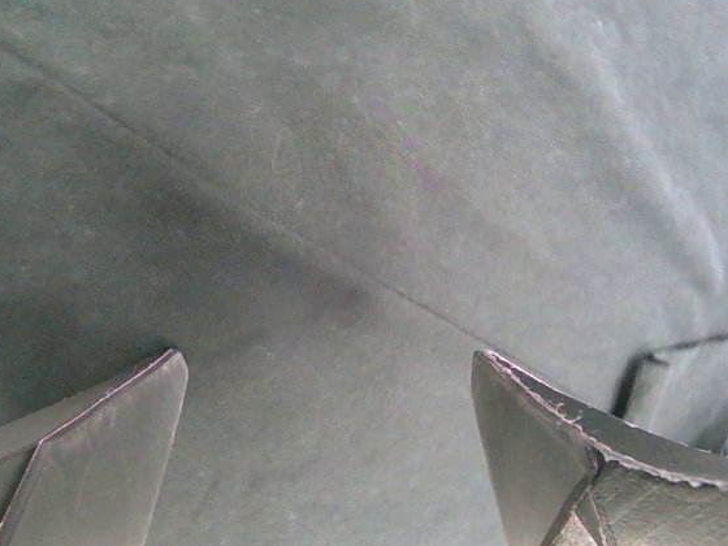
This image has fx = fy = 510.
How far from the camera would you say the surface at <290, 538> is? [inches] around 7.2 inches
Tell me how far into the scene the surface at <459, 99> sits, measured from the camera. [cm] around 16.5 centimetres
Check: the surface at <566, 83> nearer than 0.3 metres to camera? yes
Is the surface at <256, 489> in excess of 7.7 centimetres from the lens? yes
